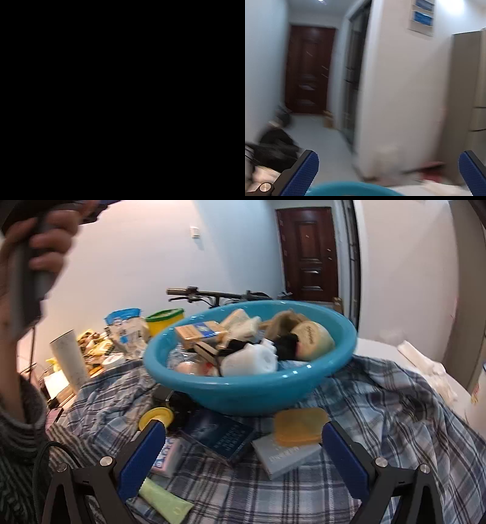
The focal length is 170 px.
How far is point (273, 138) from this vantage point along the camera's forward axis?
990mm

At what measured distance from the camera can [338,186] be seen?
422mm

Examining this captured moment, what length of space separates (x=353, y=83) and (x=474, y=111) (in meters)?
1.750

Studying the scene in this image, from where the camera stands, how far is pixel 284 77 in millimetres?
3668

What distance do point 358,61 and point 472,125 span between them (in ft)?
5.734

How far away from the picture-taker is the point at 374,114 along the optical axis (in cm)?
158.8

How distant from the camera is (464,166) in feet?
0.297

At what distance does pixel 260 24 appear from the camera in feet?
5.037

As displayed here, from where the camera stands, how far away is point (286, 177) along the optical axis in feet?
0.262

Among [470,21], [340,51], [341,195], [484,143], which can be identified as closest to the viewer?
[341,195]

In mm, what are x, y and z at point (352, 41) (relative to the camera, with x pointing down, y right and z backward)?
(-965, -239, -2791)

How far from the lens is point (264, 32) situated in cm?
179.7

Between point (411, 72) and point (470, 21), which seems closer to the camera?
point (411, 72)

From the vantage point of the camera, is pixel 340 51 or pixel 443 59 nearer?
pixel 443 59

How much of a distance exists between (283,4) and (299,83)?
1876mm

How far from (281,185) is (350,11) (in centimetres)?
326.3

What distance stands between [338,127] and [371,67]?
205.9cm

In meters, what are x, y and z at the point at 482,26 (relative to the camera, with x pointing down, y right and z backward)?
(-1.093, 1.689, -1.889)

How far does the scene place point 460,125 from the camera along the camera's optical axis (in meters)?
1.581

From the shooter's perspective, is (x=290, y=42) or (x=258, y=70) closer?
(x=258, y=70)

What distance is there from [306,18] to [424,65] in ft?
10.536

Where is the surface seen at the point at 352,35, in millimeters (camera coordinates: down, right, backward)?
(-1092, -247, -2813)

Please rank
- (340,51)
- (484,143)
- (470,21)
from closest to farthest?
1. (484,143)
2. (470,21)
3. (340,51)
